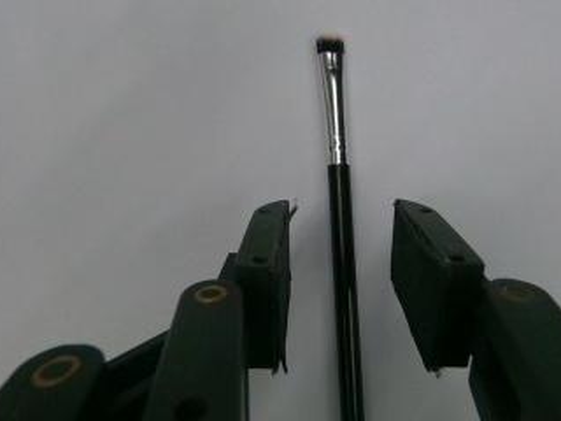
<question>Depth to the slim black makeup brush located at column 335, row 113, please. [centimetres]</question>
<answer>13.4</answer>
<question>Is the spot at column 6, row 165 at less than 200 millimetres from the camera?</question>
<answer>Yes.</answer>
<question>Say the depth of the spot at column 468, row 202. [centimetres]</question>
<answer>12.6</answer>
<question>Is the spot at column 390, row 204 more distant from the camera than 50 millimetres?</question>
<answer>Yes.</answer>
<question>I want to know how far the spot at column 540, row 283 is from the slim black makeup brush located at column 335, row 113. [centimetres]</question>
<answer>9.0</answer>
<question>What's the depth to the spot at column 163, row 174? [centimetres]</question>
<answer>13.8</answer>
